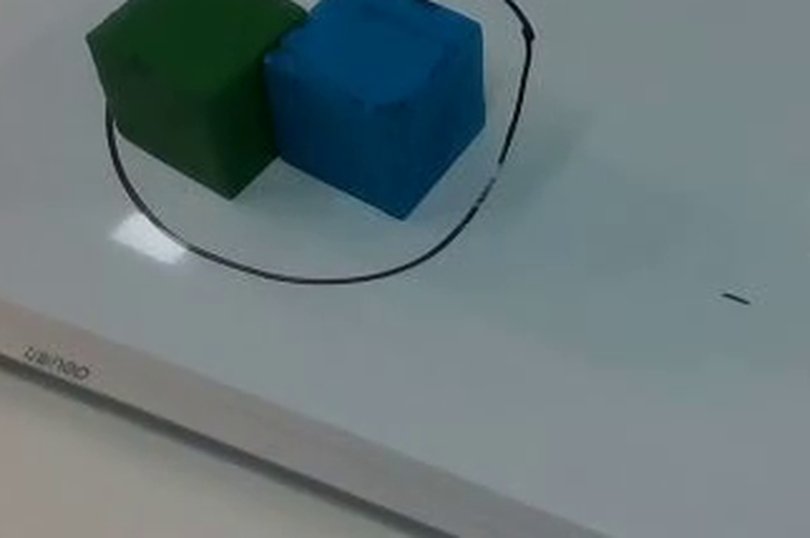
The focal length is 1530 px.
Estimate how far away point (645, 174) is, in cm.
49.8
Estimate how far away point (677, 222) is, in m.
0.48
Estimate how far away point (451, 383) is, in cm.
44.6
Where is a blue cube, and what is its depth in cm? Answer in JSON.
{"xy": [373, 86], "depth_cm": 45.5}
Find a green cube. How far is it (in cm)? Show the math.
Location: (179, 56)
Edge pixels: (109, 18), (268, 104)
Apparent span = sqrt((268 - 109)^2 + (104 - 18)^2) = 181 px
Real span ≈ 5.6 cm
Distance from the camera = focal length * real span / apparent span = 1530 * 5.6 / 181 = 47.3 cm
